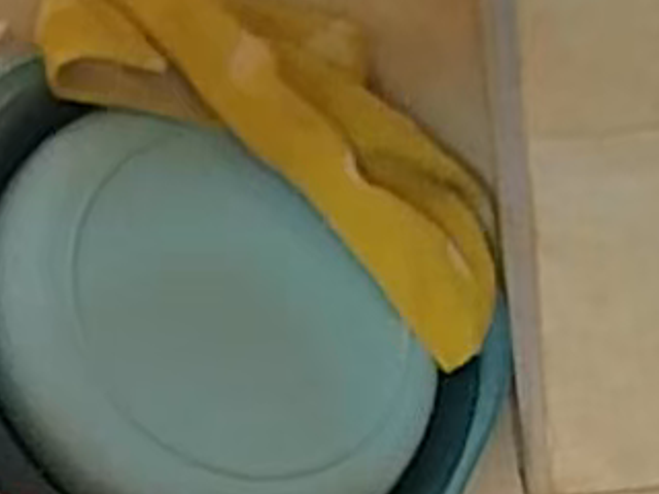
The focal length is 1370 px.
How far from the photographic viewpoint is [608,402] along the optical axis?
80.9 cm

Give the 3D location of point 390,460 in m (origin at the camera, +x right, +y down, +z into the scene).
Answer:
(0.036, 0.125, 0.810)

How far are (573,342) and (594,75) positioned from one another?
0.634ft

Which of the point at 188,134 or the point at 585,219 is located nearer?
the point at 585,219

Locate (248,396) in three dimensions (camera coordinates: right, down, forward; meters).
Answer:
(-0.045, 0.082, 0.768)

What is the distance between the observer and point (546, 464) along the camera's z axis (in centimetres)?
84.0

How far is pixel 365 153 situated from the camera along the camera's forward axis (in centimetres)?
86.7

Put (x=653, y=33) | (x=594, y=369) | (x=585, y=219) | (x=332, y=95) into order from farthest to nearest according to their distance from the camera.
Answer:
(x=332, y=95) → (x=594, y=369) → (x=585, y=219) → (x=653, y=33)

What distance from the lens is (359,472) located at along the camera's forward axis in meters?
0.794

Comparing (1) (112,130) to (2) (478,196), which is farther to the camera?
(2) (478,196)

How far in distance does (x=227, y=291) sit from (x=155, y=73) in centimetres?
12.9

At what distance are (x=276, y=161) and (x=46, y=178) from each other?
0.442 feet

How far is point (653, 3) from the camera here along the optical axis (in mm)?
616

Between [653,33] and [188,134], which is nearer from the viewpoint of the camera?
[653,33]

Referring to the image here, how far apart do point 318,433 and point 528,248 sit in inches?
6.21

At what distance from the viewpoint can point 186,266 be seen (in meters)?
0.789

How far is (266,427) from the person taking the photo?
0.763 m

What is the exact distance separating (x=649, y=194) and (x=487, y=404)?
222mm

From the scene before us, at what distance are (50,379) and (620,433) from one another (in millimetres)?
335

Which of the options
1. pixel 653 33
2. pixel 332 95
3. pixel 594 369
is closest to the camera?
pixel 653 33

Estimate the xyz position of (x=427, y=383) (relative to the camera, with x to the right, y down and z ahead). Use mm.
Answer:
(60, 84, 839)

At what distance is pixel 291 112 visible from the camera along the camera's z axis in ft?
2.521

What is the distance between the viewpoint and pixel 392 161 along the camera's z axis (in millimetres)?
878
